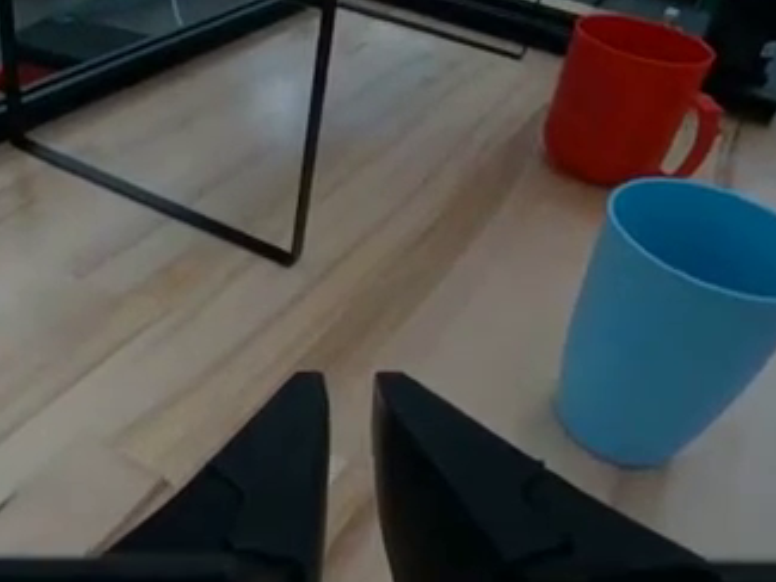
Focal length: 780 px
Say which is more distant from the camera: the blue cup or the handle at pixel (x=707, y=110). The handle
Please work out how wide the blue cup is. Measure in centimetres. Around 7.0 cm
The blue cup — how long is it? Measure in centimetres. Around 11.5 cm
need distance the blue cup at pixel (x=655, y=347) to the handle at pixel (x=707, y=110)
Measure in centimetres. Around 24.3 cm
